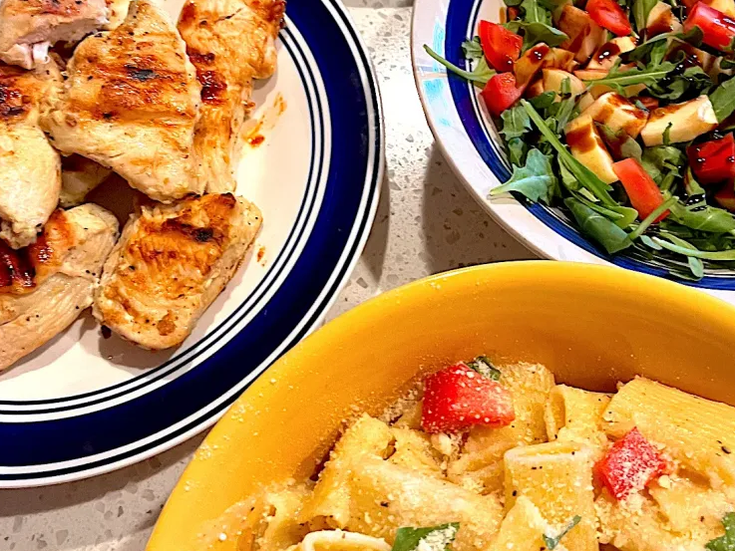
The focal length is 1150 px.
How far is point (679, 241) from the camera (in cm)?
45.7
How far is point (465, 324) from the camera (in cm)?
40.1
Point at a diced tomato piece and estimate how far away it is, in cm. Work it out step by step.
Location: (464, 401)
Endpoints: (423, 401), (514, 401)
Size in pixels = 514 − 423 = 91 px
Real size ≈ 3.1 cm
Distance = focal length × real size ÷ size in pixels = 1150 × 3.1 ÷ 91 = 39.2 cm
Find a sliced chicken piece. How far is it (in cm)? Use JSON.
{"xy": [229, 57], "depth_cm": 50.8}
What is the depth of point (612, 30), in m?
0.504
